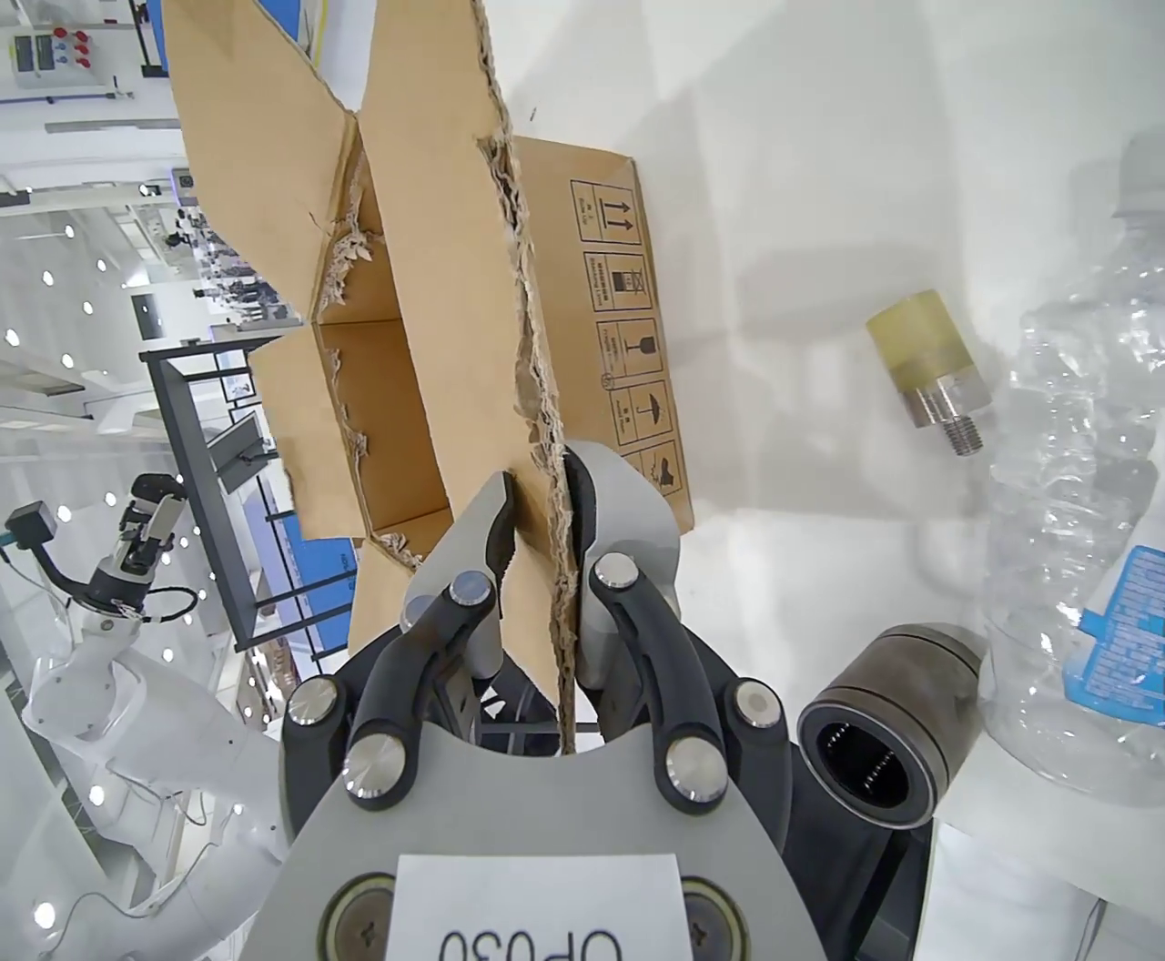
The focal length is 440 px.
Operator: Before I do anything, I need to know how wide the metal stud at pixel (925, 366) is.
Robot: 2.7 cm
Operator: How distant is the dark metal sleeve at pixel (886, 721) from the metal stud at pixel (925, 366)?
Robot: 13.0 cm
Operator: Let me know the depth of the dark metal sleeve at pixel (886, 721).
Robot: 14.5 cm
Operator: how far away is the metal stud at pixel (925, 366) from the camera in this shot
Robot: 15.2 cm
